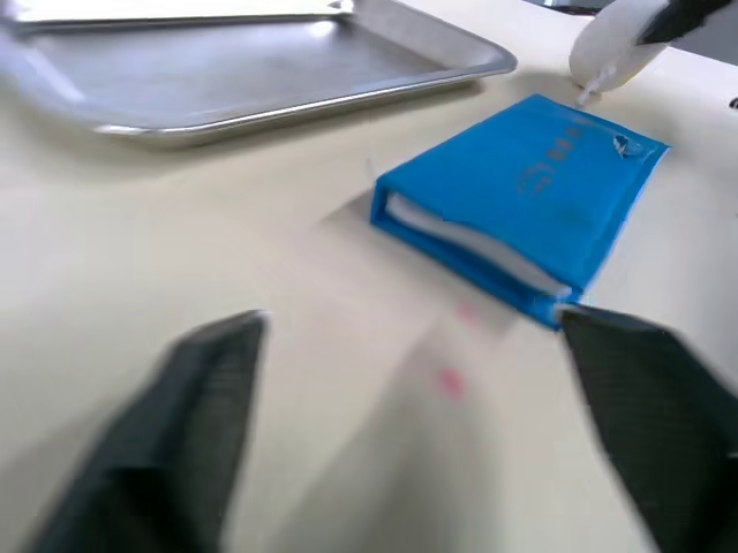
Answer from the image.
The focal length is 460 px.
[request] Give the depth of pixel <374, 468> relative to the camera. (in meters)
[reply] 0.11
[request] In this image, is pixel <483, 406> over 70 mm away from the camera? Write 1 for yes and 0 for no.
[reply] 1
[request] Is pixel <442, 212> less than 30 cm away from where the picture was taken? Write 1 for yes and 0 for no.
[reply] 1
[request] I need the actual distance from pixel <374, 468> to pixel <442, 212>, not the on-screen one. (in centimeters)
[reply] 9
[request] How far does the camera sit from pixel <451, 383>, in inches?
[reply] 5
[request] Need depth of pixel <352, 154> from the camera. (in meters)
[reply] 0.22
